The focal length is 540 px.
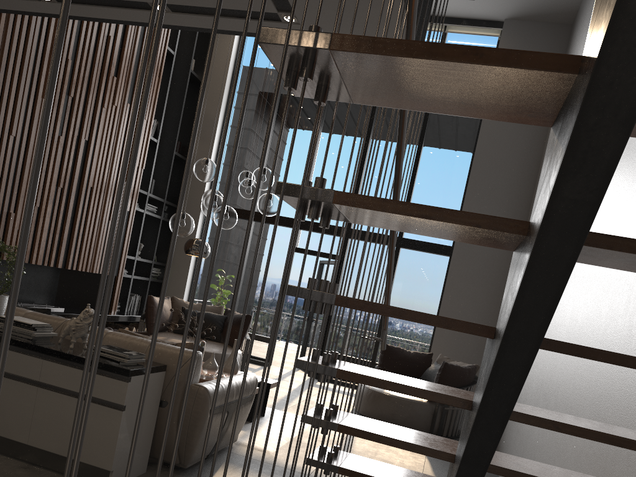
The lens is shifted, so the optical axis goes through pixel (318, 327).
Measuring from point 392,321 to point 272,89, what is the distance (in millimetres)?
4457

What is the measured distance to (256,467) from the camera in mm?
3982

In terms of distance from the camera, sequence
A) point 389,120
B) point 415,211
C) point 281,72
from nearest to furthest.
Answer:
point 281,72
point 415,211
point 389,120

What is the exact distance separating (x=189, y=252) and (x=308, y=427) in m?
2.64

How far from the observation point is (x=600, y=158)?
802mm

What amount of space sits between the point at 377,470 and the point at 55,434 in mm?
1985

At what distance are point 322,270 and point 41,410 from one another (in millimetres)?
6891

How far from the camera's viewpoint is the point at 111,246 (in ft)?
2.15

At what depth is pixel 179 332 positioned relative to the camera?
7.51 m

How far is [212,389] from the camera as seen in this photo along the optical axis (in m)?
3.48

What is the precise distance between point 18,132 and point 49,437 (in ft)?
13.3

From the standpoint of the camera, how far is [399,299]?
346 inches

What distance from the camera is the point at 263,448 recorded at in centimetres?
444

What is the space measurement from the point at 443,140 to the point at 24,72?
585cm

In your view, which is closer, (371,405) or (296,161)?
(371,405)

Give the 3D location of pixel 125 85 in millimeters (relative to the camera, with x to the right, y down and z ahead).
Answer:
(-2542, -3194, 7188)

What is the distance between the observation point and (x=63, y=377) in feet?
10.3

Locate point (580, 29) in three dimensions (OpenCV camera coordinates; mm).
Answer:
(3259, -3695, 6752)

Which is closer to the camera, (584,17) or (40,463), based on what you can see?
(40,463)

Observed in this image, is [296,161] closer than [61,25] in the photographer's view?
No

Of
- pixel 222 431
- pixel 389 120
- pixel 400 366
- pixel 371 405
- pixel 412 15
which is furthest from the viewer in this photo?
pixel 389 120

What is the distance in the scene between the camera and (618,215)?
9.72 feet

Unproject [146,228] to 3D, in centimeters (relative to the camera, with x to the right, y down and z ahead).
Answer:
(-285, -164, 904)
